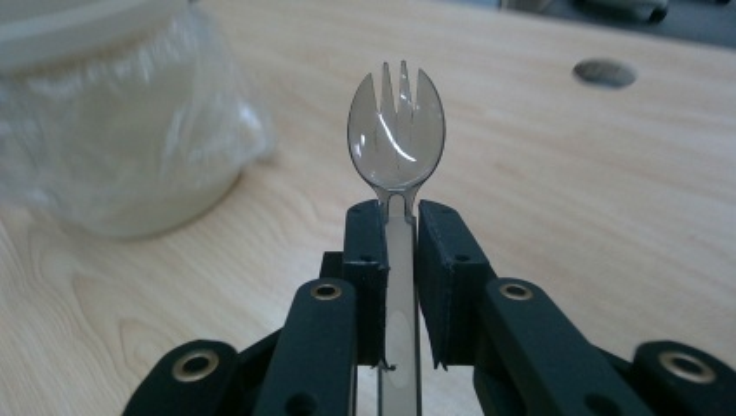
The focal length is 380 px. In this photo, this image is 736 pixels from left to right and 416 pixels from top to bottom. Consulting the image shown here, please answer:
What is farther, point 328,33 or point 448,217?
point 328,33

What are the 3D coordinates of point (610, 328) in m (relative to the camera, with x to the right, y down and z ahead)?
(0.118, 0.059, 0.182)

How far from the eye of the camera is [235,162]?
0.822 feet

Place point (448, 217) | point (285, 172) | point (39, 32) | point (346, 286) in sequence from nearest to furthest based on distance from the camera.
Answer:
point (346, 286)
point (448, 217)
point (39, 32)
point (285, 172)

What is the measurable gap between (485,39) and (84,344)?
0.414m

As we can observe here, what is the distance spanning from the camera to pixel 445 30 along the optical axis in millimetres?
407

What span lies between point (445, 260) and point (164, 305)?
20.2 cm

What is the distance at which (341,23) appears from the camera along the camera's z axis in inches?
17.63

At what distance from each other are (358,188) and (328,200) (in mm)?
22

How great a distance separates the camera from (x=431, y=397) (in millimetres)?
174

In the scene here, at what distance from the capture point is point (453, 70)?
35.2 centimetres

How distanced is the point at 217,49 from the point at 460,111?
186 millimetres

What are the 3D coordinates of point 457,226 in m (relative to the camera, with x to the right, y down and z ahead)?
(0.022, 0.004, 0.090)

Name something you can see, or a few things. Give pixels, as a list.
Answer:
- clear plastic spork (398, 137)

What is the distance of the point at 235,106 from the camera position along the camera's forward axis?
9.86 inches

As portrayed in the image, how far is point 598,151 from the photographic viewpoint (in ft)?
0.858

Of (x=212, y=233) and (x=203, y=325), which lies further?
(x=212, y=233)

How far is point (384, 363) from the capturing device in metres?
0.079
